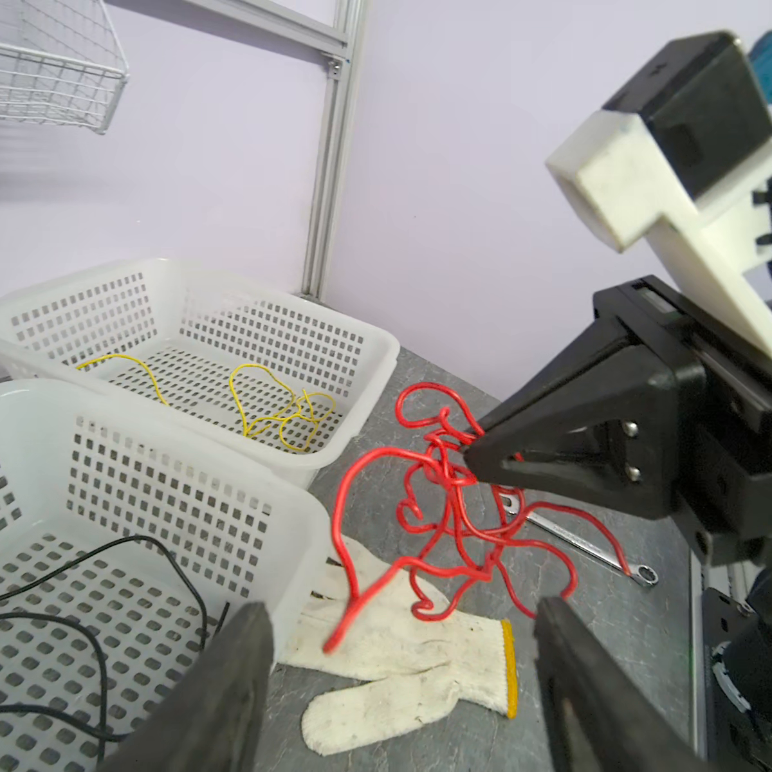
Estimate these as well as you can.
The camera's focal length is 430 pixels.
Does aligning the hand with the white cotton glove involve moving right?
yes
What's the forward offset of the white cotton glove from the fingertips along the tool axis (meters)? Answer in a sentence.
In the gripper's forward direction, the gap from the tips to the white cotton glove measures 0.139 m.
